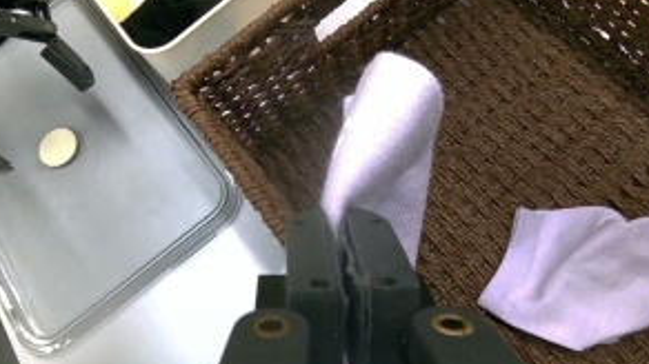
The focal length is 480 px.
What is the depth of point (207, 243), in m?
0.359
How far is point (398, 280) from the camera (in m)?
0.080
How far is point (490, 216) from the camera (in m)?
0.323
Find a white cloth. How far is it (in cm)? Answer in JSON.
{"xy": [596, 271], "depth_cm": 27.9}
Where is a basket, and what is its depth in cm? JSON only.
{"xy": [592, 52], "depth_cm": 34.2}
